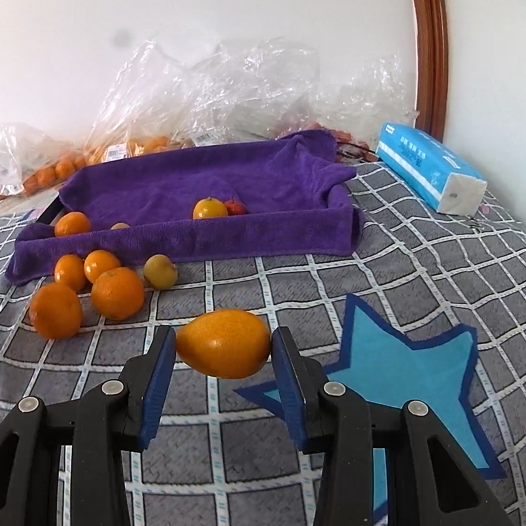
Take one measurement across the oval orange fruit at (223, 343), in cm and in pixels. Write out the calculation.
Real size ≈ 2.9 cm
Edges: (223, 308), (223, 378)
Size in pixels = 378 - 308 = 70 px
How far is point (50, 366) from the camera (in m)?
0.17
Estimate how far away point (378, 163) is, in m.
0.35
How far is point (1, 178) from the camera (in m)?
0.40
